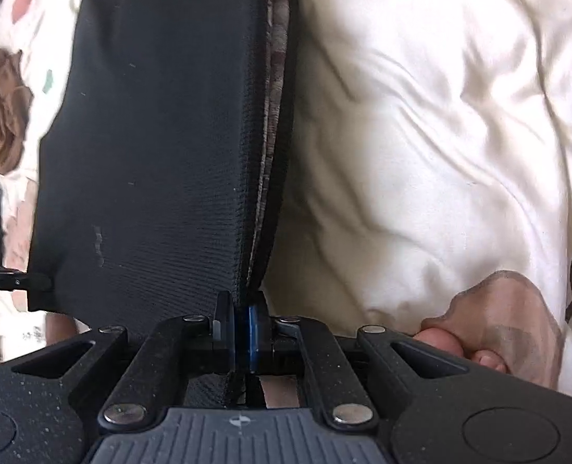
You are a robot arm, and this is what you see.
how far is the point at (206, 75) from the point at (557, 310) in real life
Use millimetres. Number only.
186

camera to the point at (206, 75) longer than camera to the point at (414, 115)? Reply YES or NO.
YES

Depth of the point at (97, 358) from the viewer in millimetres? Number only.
69

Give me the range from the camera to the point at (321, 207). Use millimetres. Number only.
180

